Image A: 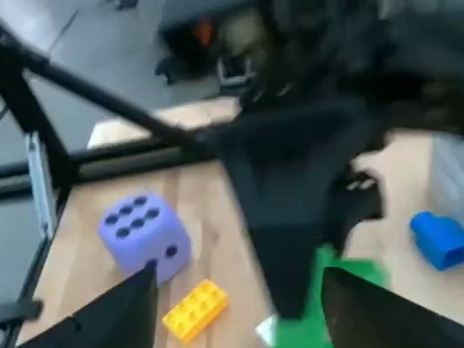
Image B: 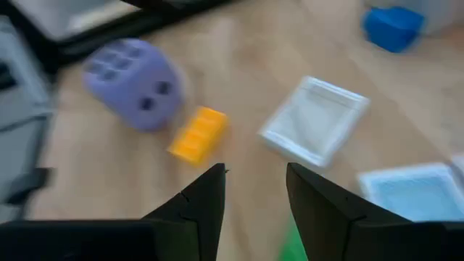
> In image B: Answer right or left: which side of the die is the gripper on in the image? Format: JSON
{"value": "right"}
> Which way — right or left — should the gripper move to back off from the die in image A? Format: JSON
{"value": "right"}
